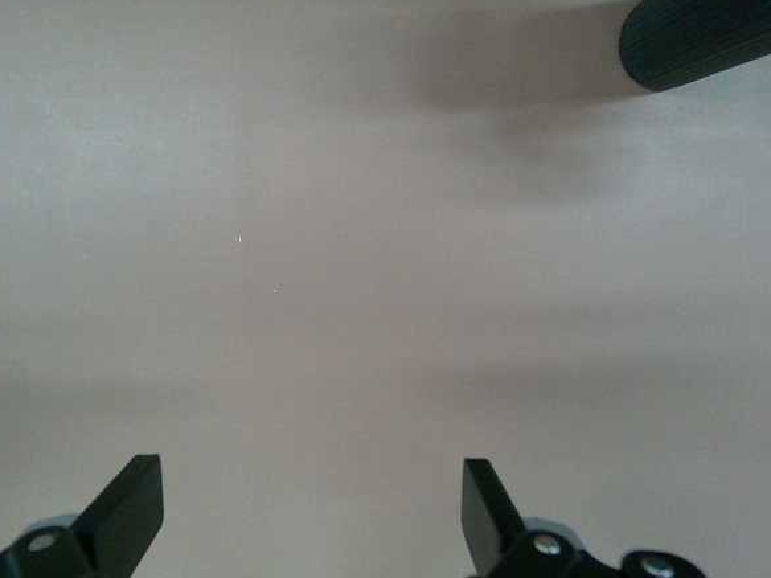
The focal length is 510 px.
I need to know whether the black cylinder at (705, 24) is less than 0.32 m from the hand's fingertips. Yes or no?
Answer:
No.
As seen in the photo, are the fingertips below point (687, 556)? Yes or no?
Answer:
No.
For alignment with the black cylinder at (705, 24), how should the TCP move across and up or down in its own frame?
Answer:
0.282 m right; 0.230 m up.
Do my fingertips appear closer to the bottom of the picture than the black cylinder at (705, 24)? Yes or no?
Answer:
Yes.
